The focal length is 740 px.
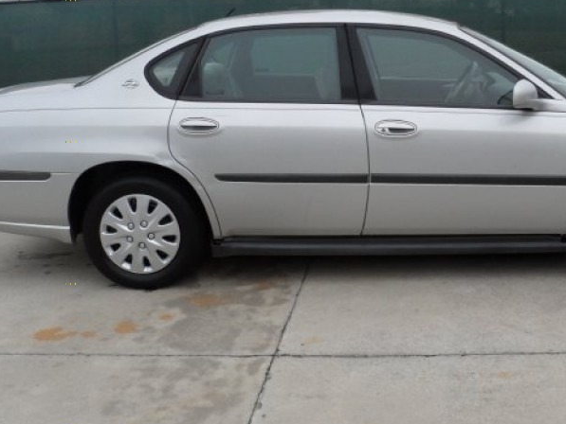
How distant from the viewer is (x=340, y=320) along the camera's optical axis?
3.83m

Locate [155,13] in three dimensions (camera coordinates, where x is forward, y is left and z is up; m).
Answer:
(10.34, 1.77, 2.76)

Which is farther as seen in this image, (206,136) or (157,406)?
(206,136)

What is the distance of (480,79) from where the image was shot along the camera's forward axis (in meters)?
4.11

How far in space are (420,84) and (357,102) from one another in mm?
399

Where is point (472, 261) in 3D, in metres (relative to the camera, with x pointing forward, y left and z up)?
(4.59, -1.20, -0.32)

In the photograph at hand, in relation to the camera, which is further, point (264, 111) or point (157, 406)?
point (264, 111)

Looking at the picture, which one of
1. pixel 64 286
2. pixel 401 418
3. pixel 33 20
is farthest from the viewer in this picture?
pixel 33 20

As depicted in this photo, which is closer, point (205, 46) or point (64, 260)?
point (205, 46)

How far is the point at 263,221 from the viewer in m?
4.26

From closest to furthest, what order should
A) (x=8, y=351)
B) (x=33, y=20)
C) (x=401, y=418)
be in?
1. (x=401, y=418)
2. (x=8, y=351)
3. (x=33, y=20)

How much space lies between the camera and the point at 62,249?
17.8 ft

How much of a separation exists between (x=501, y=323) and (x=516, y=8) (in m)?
7.08

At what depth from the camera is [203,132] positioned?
415cm

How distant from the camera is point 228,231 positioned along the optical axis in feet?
14.2

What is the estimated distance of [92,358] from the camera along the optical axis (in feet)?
11.8

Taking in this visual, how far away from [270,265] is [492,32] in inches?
250

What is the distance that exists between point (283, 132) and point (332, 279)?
97 cm

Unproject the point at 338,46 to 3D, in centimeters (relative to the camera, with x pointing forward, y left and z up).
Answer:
(423, -32, 96)

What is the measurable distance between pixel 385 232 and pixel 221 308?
101 cm

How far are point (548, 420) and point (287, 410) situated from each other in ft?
3.34

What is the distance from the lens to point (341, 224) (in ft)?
13.8

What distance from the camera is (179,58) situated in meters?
4.34
